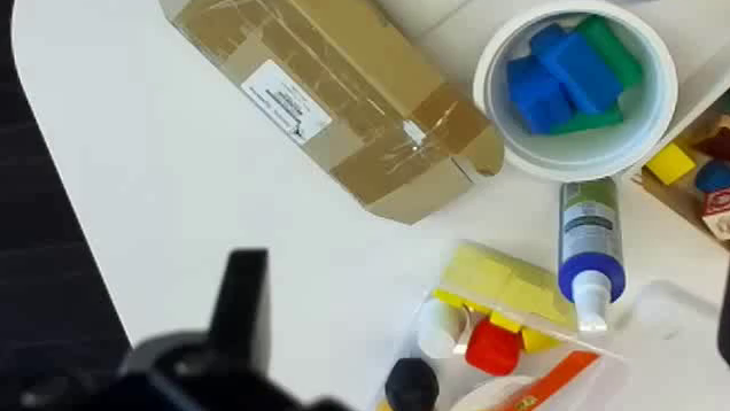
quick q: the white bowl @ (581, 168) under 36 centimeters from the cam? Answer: No
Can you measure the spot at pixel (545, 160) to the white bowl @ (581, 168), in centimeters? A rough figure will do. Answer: ~3 centimeters
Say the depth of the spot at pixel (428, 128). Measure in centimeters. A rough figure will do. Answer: The camera is 69 centimeters from the spot at pixel (428, 128).
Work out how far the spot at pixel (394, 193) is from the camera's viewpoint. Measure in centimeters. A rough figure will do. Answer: The camera is 74 centimeters from the spot at pixel (394, 193).
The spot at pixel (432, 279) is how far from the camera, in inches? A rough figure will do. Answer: 34 inches, roughly.
